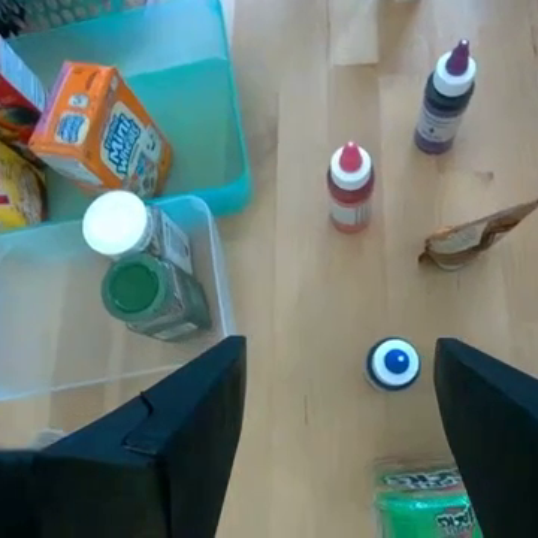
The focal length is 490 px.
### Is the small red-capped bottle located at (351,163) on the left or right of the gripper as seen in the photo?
Right

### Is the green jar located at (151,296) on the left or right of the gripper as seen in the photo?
Left

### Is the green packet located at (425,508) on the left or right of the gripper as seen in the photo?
Right

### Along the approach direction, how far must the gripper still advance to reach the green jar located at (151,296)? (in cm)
Roughly 18.4cm

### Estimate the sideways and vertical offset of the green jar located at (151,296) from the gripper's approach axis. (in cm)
Left 10.1cm, down 6.2cm

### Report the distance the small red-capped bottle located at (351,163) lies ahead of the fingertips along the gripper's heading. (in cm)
Roughly 22.9cm

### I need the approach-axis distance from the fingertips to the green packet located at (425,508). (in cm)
Roughly 9.3cm

